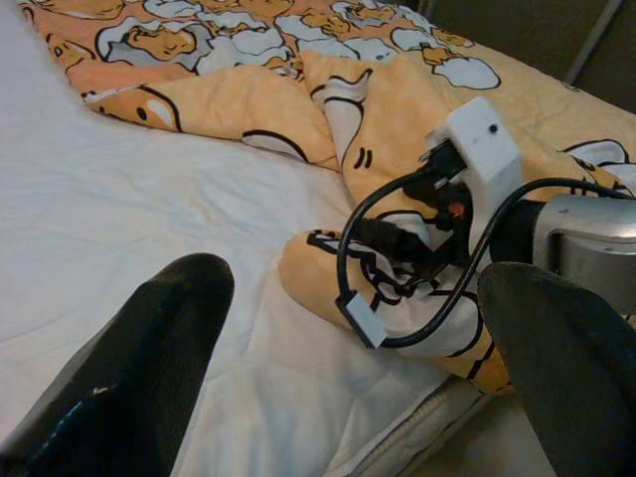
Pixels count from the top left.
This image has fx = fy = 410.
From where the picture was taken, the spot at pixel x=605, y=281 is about twenty-one centimetres away.
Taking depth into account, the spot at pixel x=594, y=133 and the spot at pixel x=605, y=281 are fifty-two centimetres apart.
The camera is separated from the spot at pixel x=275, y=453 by twenty-seven centimetres.
